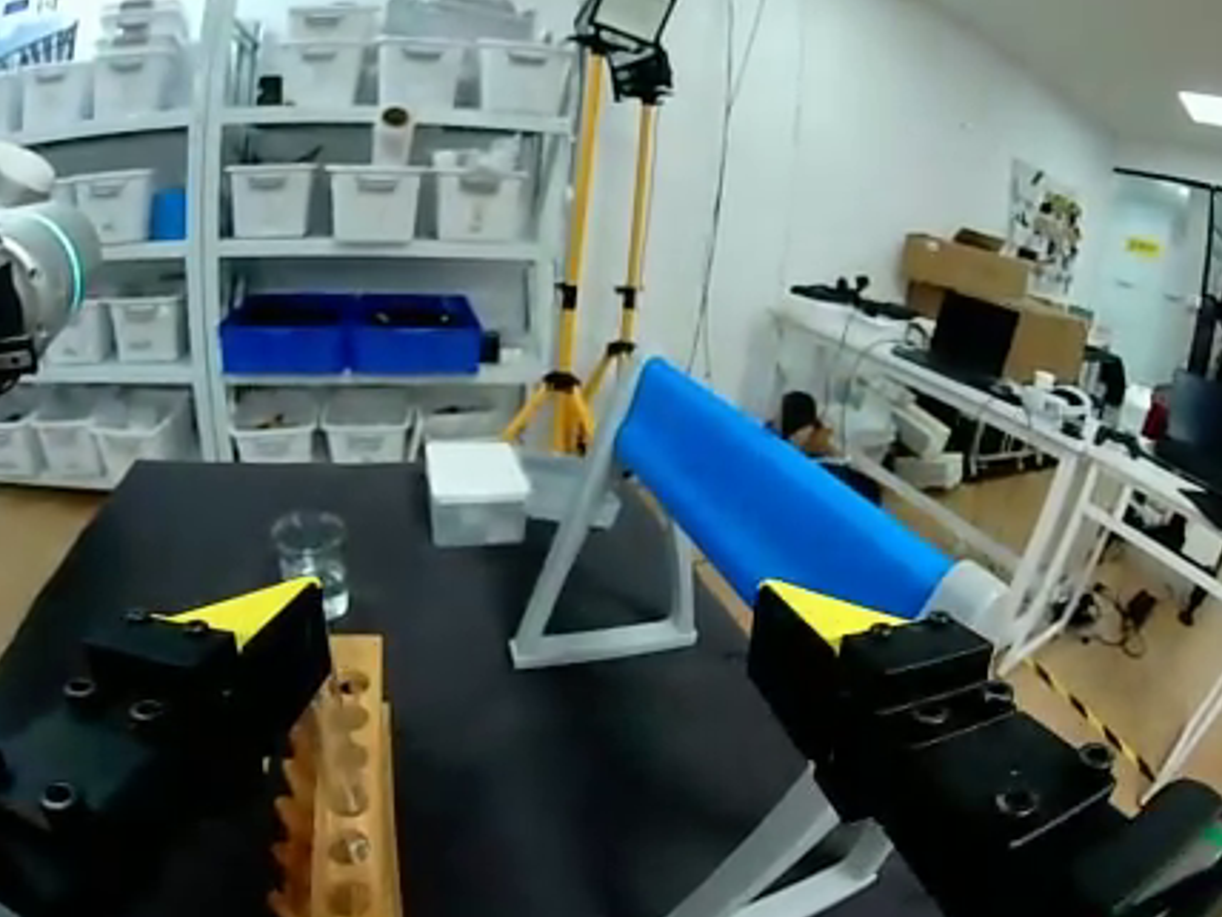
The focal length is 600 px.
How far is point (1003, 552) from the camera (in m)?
1.599
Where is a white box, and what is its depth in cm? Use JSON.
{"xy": [478, 478], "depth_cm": 64.9}
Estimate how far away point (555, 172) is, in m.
2.149
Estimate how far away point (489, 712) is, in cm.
40.8
